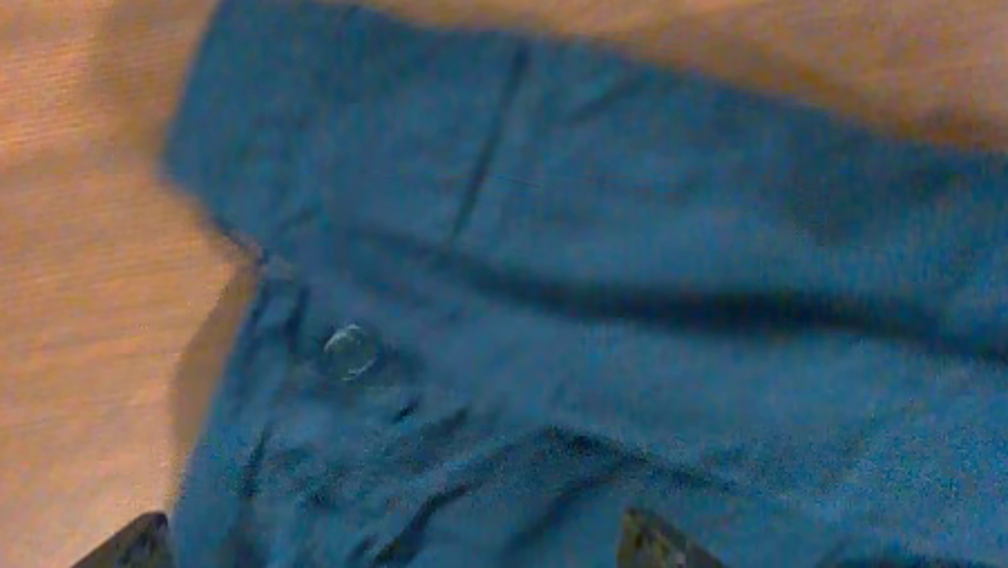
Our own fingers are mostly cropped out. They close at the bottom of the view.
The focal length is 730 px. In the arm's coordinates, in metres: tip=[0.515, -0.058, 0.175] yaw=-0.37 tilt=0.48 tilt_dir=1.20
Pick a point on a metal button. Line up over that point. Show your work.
Metal button: at (352, 347)
Going straight down, the gripper lands at: (401, 397)
Offset right in the picture ≈ -0.018 m
Offset up in the picture ≈ 0.018 m
Picture right, in the arm's axes = (cos(yaw), sin(yaw)) = (cos(-0.37), sin(-0.37)) = (0.932, -0.362)
Picture up, in the arm's axes = (-sin(yaw), cos(yaw)) = (0.362, 0.932)
Move = offset right · picture right + offset up · picture up = -0.018 · (0.932, -0.362) + 0.018 · (0.362, 0.932) = (-0.010, 0.023) m
Goal = tip + move = (0.515, -0.058) + (-0.010, 0.023) = (0.505, -0.035) m
Length of the move = √((-0.010)² + 0.023²) = 0.025 m
Lined up to begin with (within 0.02 m)? 0.025 ≥ 0.02, so no
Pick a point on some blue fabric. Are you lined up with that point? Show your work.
Blue fabric: at (729, 314)
Going straight down, the gripper lands at: (401, 397)
Offset right in the picture ≈ 0.109 m
Offset up in the picture ≈ 0.031 m
Picture right, in the arm's axes = (cos(yaw), sin(yaw)) = (cos(-0.37), sin(-0.37)) = (0.932, -0.362)
Picture up, in the arm's axes = (-sin(yaw), cos(yaw)) = (0.362, 0.932)
Move = offset right · picture right + offset up · picture up = 0.109 · (0.932, -0.362) + 0.031 · (0.362, 0.932) = (0.113, -0.011) m
Goal = tip + move = (0.515, -0.058) + (0.113, -0.011) = (0.628, -0.069) m
Length of the move = √(0.113² + (-0.011)²) = 0.114 m
Lined up (within 0.02 m)? 0.114 ≥ 0.02, so no
